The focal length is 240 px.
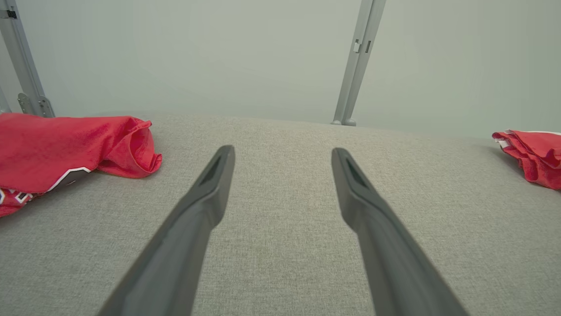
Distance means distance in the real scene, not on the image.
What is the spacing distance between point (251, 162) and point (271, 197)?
0.232 feet

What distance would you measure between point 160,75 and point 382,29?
0.654m

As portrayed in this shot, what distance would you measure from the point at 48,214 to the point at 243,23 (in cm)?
59.0

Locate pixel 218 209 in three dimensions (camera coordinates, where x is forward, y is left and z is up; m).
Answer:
(0.086, 0.022, -0.018)

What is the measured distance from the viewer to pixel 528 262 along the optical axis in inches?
10.21

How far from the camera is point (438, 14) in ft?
2.132

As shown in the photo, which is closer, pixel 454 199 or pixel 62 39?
pixel 454 199

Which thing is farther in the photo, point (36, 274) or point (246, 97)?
point (246, 97)

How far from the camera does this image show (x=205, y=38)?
640 millimetres

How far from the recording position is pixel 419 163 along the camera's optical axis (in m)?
0.389

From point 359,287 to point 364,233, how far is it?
0.172 metres

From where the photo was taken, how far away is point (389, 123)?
84.4 cm

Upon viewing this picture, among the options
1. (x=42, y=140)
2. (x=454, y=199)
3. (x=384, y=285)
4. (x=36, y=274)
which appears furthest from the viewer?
(x=454, y=199)

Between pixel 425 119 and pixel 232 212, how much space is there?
82.3 centimetres

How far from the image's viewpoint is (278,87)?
2.406 feet

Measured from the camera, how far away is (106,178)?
280 millimetres

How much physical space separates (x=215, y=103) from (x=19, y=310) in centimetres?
65.0

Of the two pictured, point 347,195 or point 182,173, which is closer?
point 347,195

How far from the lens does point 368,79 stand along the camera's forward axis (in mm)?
749

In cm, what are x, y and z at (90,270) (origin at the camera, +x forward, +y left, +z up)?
(19.8, 15.9, -9.4)

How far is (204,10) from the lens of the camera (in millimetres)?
599

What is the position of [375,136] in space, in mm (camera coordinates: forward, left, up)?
(466, -180, 42)

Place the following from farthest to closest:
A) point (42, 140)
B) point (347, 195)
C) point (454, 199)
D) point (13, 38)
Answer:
1. point (13, 38)
2. point (454, 199)
3. point (42, 140)
4. point (347, 195)
